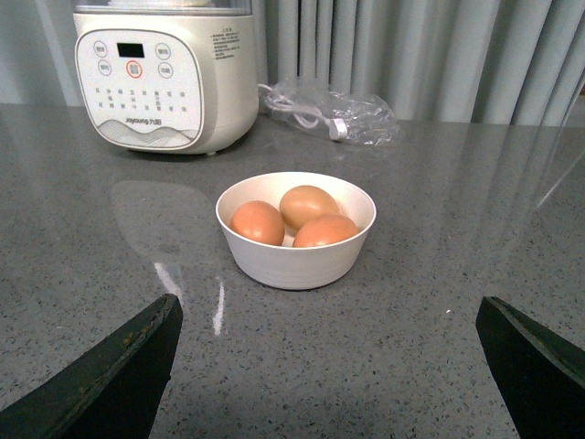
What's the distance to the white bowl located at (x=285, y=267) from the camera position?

Approx. 9.4 in

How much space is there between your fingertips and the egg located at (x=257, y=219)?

Approx. 6.8 in

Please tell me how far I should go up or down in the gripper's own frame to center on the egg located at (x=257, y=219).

2.4 in down

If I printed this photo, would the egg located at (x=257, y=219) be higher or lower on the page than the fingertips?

Higher

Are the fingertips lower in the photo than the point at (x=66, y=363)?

No

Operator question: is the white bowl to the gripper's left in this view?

Yes

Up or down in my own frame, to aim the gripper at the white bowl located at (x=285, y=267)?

Down

